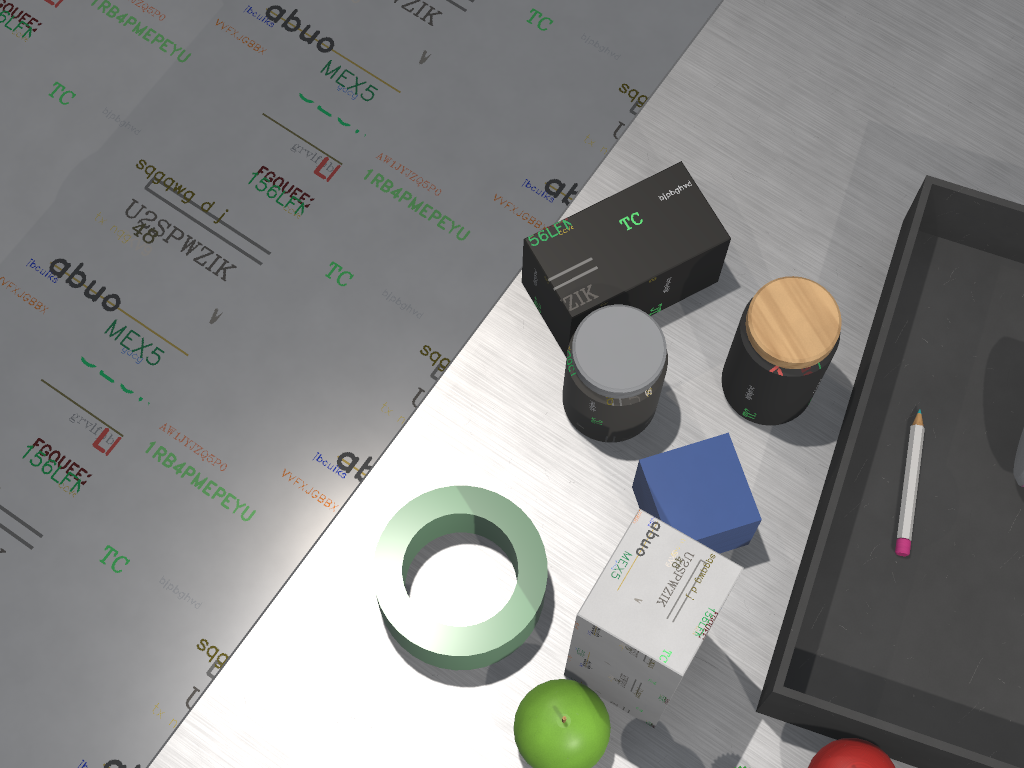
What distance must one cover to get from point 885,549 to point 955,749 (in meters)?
0.164

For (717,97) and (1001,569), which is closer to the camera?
(1001,569)

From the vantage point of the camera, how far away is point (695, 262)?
123.0 cm

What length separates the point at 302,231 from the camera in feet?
6.625

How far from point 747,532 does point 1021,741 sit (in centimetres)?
22.6

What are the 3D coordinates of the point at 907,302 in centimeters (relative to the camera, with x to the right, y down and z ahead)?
(28.4, -5.9, 128.9)

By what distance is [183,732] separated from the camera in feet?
3.874

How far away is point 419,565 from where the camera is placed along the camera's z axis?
1221 mm

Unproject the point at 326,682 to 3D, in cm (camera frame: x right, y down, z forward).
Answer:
(-12.3, 19.8, 119.3)

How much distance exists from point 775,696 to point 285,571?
0.857m

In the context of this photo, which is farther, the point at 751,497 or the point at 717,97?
the point at 717,97

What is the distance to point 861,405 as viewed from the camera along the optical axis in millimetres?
1185

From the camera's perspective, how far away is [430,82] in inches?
82.14

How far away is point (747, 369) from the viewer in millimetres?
1184

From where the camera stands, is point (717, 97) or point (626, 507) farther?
point (717, 97)

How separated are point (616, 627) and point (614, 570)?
0.109 feet

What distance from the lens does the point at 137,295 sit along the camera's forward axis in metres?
1.990
